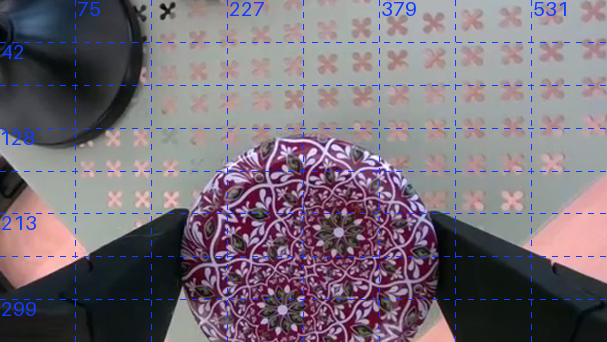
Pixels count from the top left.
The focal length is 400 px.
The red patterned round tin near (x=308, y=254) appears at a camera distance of 92 millimeters.
